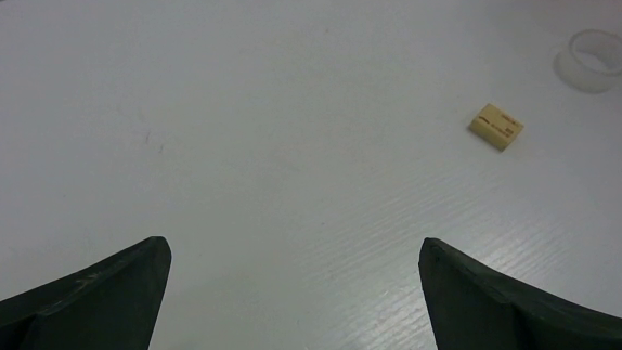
TCP lateral offset to the tan eraser (mm; count right as positive): 144
axial distance tip to the tan eraser (mm): 158
